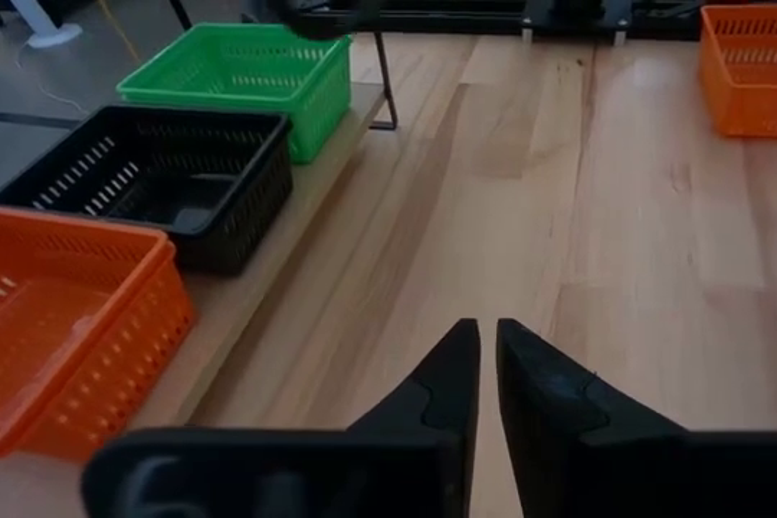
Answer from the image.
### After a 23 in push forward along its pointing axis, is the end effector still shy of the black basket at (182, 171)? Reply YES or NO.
NO

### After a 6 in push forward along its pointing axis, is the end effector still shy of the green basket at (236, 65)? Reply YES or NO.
YES

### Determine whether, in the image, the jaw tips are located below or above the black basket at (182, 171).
below

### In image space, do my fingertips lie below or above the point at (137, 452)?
above

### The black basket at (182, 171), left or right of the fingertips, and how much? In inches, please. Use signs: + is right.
-8.7

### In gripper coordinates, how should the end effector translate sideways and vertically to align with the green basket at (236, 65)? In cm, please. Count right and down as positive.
(-21.0, -8.3)

